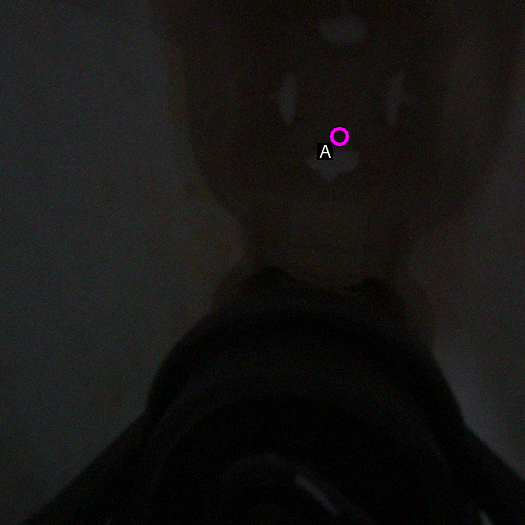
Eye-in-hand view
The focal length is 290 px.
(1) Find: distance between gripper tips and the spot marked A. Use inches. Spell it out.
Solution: four inches
